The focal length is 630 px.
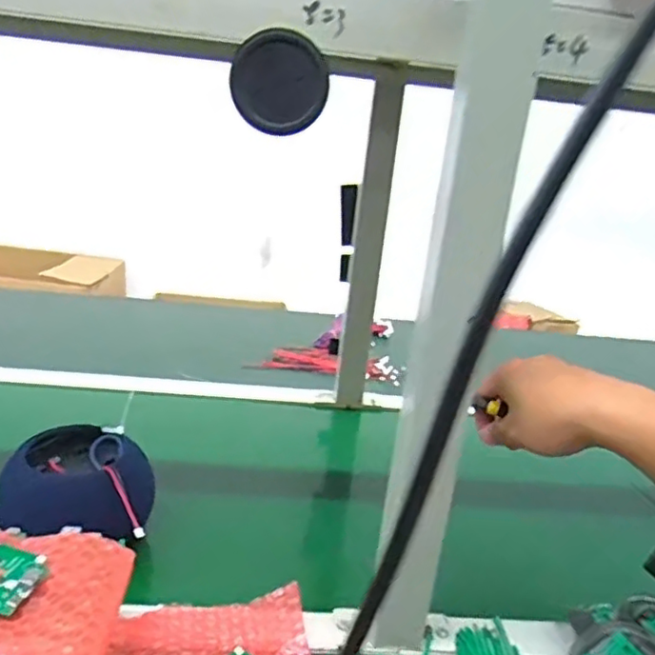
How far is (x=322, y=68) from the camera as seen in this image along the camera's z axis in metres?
0.395

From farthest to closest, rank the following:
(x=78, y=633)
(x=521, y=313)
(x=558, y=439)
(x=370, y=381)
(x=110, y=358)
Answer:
1. (x=521, y=313)
2. (x=110, y=358)
3. (x=370, y=381)
4. (x=558, y=439)
5. (x=78, y=633)

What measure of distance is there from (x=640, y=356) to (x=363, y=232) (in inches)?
33.51

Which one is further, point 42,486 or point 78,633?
point 42,486

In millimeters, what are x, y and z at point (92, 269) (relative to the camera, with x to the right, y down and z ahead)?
(-792, -194, 2134)

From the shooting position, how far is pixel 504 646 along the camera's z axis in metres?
0.524

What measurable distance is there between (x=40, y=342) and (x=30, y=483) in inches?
26.55

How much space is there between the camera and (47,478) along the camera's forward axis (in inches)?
21.88

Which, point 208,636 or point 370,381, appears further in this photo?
point 370,381

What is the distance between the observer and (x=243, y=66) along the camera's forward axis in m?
0.392

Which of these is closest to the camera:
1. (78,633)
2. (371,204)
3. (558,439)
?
(78,633)

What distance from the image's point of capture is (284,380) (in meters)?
1.067

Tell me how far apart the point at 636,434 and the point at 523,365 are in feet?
0.329

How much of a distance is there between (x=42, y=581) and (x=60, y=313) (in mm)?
890

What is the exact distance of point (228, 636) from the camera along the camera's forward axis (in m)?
0.500

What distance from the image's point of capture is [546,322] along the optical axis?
233.2 cm

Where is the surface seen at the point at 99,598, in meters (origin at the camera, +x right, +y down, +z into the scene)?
(-0.148, 0.176, 0.412)

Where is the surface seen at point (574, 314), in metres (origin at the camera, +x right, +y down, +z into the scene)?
(0.884, -0.046, 2.264)

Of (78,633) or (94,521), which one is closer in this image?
(78,633)

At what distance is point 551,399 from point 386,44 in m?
0.292

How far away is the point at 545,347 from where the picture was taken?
1.369 meters

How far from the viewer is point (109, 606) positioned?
1.349 feet

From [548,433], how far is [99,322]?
3.262 feet
